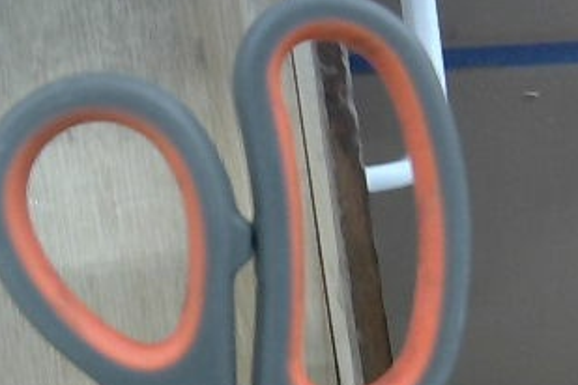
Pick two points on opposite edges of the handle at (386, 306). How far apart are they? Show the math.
Real size ≈ 3.5 cm
Edge pixels: (260, 310), (464, 305)
Apparent size = √((464 - 260)² + (310 - 305)²) = 204 px
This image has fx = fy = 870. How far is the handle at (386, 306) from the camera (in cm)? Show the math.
Distance = focal length × real size / apparent size = 870 × 3.5 / 204 = 14.9 cm
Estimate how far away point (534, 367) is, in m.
0.40
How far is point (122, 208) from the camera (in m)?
0.30
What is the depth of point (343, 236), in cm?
24.3
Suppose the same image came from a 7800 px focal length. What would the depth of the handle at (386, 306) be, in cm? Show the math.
Distance = focal length × real size / apparent size = 7800 × 3.5 / 204 = 133.8 cm
